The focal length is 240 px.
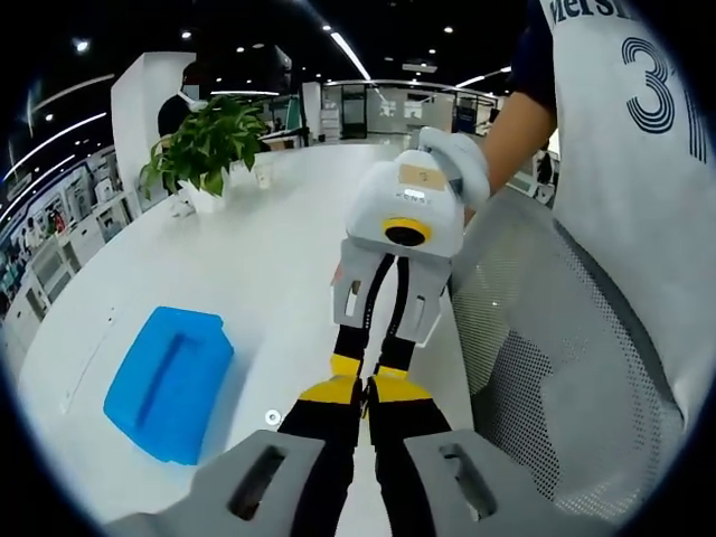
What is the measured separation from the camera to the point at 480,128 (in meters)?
4.387

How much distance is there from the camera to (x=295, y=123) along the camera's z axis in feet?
4.905

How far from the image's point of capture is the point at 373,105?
5360 mm

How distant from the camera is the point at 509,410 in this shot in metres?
0.172

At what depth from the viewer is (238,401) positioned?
0.190 metres

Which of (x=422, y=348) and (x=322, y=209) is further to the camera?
(x=322, y=209)

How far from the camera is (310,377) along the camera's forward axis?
0.716ft

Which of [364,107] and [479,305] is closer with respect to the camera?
[479,305]

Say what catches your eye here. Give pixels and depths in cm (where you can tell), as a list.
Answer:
- potted plant (207, 139): 40.9 cm
- blue container (169, 382)

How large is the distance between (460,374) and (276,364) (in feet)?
0.641

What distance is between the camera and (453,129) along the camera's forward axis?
4887 millimetres

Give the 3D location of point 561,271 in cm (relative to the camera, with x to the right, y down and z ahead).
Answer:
(21.0, 0.1, 18.3)

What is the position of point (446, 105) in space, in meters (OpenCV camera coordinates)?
(2.253, -4.354, 4.843)

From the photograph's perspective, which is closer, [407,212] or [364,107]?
[407,212]

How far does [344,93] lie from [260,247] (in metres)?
6.840

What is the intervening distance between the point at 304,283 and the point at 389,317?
5.29 inches

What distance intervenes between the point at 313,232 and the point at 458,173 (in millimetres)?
375

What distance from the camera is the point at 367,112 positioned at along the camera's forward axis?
5.505 meters
